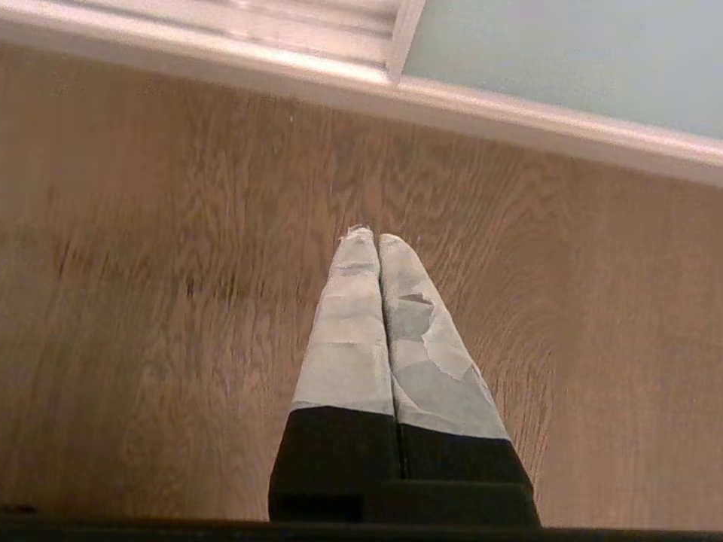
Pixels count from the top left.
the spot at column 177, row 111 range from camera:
64.4 centimetres
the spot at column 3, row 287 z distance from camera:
59.0 centimetres
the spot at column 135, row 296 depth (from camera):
60.8 centimetres
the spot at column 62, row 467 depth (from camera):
57.3 centimetres
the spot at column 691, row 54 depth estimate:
47.9 centimetres
